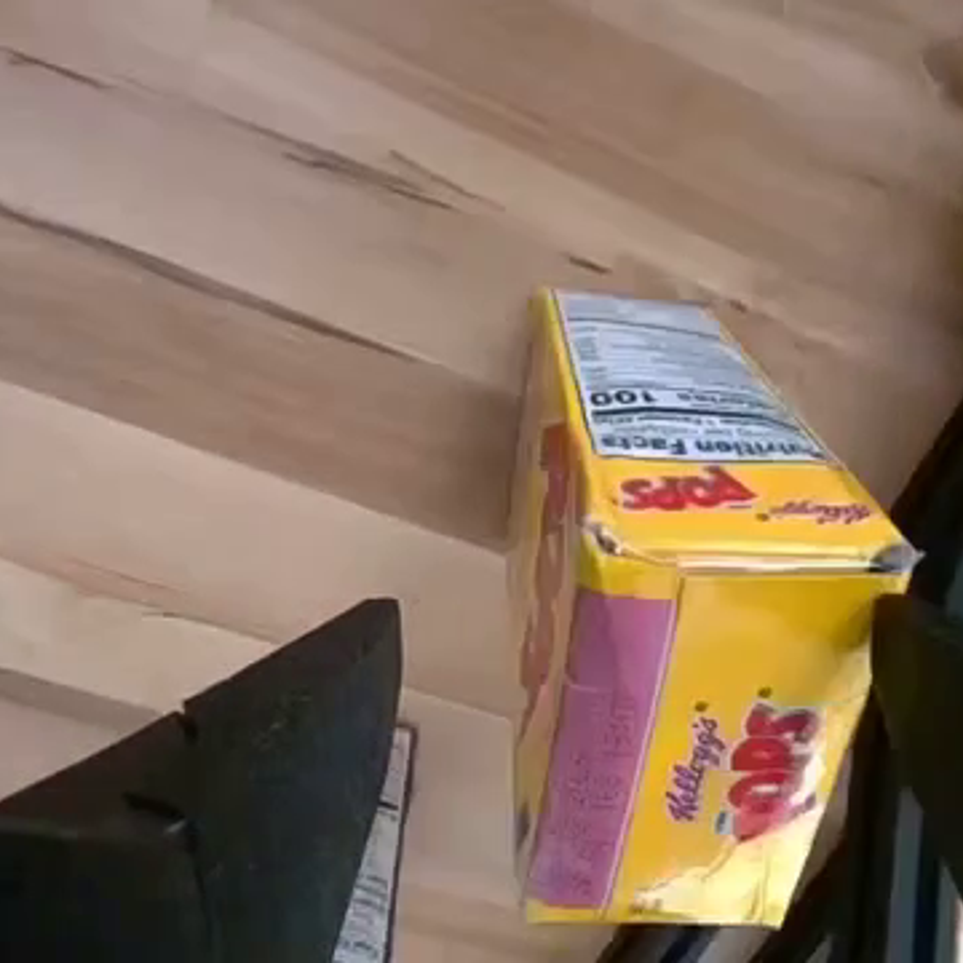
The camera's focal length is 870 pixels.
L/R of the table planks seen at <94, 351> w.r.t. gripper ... Left.
